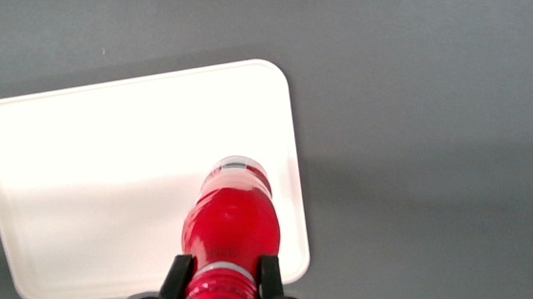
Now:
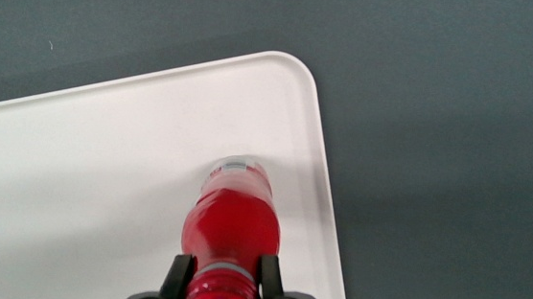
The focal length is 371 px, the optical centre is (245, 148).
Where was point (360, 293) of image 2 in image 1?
[315, 238]
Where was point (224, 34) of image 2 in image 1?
[221, 44]
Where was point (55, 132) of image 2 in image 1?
[101, 109]
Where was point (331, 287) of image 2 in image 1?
[292, 231]
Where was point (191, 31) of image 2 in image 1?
[198, 42]
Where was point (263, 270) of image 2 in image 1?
on the gripper
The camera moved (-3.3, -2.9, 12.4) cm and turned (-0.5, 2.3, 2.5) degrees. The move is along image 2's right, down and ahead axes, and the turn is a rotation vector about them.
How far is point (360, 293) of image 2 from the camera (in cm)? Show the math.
Same point in image 1: (315, 238)
Lens distortion: small
Corrected for the turn = (315, 238) rotated by (0.5, -2.3, -2.5) degrees = (303, 231)
Shift in y = 231 − 293 = -62 px
Pixels from centre = 231 − 148 = 83 px
Depth = (focal length × move down − pixels from centre × move ahead) ÷ shift = (371 × (-2.9) − 83 × 12.4) ÷ (-62) = (-1075.9 − 1029.2) ÷ (-62) = -2105.1 ÷ (-62) = 34.0 cm
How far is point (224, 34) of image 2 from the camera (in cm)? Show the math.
Same point in image 1: (221, 44)
Lens distortion: small
Corrected for the turn = (221, 44) rotated by (0.5, -2.3, -2.5) degrees = (201, 42)
Shift in x = 201 − 224 = -23 px
Pixels from centre = 201 − 245 = -44 px
Depth = (focal length × move right − pixels from centre × move ahead) ÷ shift = (371 × (-3.3) − (-44) × 12.4) ÷ (-23) = (-1224.3 − (-545.6)) ÷ (-23) = -678.7 ÷ (-23) = 29.5 cm
